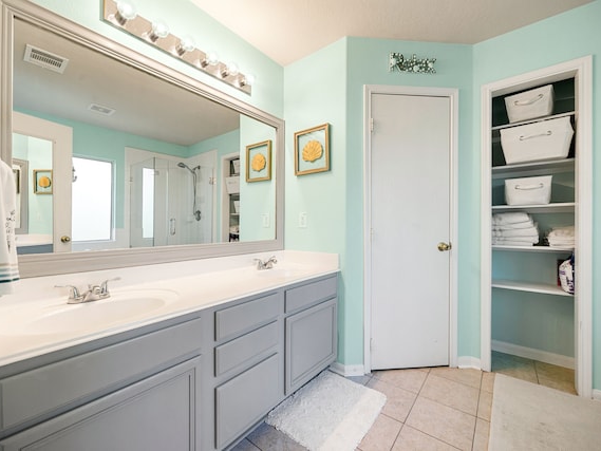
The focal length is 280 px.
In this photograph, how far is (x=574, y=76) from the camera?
1.87 m

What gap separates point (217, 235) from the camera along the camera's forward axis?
1810 mm

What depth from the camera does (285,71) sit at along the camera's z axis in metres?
2.29

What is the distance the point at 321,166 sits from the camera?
2073 millimetres

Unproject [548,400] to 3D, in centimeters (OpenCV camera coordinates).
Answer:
(151, 107, 172)

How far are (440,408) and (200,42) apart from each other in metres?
2.64

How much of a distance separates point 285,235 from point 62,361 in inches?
64.6

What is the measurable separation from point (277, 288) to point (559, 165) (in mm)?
2259

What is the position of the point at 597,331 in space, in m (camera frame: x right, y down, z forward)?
(1.81, 0.64, 1.73)

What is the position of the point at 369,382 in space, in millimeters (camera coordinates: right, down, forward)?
(470, 1085, 1911)

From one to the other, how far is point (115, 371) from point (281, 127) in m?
1.92

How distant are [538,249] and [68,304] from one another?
2822 mm

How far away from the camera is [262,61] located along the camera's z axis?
2110mm

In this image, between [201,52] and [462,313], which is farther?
[462,313]

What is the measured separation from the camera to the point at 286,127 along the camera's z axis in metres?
2.27

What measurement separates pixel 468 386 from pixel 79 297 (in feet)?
7.58

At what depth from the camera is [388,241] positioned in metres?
2.06

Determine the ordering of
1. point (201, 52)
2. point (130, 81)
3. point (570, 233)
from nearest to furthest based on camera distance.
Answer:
point (130, 81), point (201, 52), point (570, 233)

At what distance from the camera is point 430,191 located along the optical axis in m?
2.07

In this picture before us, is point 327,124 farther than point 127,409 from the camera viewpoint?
Yes

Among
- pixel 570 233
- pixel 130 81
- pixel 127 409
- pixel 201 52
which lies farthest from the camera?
pixel 570 233

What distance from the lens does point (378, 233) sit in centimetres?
205
